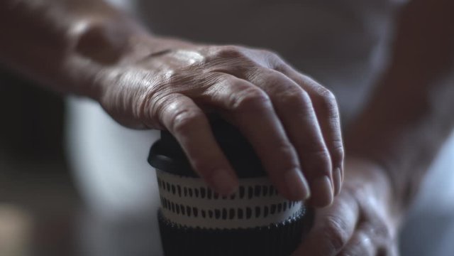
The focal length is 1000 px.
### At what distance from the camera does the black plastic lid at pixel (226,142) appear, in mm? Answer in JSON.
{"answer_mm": 594}

